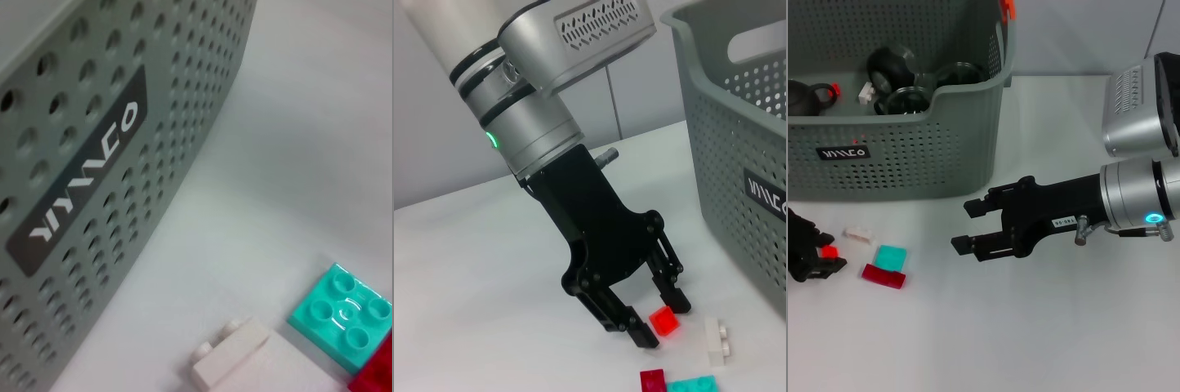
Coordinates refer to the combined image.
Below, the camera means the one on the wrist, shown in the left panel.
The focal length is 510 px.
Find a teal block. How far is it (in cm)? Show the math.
Position in the image: (343, 314)
Edge pixels: (320, 348), (369, 288)
Size in the image = sqrt((369 - 320)**2 + (348 - 288)**2) = 77 px
Physical size ~ 3.1 cm
Depth = focal length * physical size / size in the image = 510 * 3.1 / 77 = 20.5 cm
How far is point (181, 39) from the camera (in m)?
0.148
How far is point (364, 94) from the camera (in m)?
0.270
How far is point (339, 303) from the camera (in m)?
0.204
